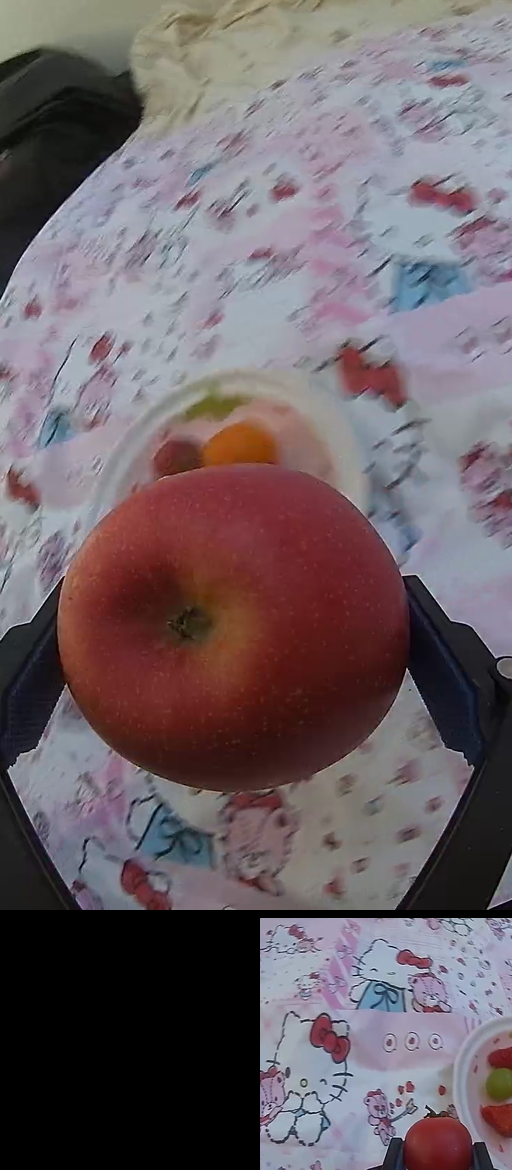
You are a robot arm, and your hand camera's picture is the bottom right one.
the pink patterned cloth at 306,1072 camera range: 23.8 cm
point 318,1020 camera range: 25.0 cm
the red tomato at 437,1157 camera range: 9.7 cm
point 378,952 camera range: 33.0 cm
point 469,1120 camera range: 20.8 cm
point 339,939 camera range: 31.8 cm
